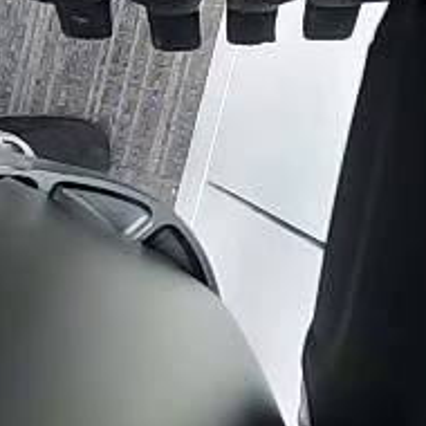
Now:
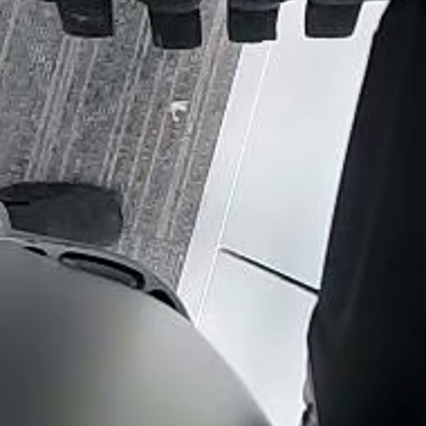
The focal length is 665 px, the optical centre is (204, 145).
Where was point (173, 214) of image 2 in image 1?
[164, 148]
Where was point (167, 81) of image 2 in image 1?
hidden
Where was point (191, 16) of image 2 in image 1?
on the gripper
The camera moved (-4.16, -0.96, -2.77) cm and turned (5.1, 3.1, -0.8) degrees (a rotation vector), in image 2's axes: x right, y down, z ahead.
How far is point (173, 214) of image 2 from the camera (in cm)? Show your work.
In image 1: (164, 148)
Lens distortion: small
With the camera's turn undone = (164, 148) rotated by (-5.1, -3.1, 0.8) degrees = (127, 207)
Shift in x = 127 - 173 = -46 px
Pixels from centre = 127 - 204 = -77 px
Depth = (focal length * move right - pixels from centre * move ahead) / shift = (665 * (-4.16) - (-77) * (-2.77)) / (-46) = (-2766.4 - 213.29) / (-46) = -2979.69 / (-46) = 64.8 cm
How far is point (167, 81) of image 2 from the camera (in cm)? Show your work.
In image 1: hidden, so can't triangulate
Depth by eye ~ 63.6 cm
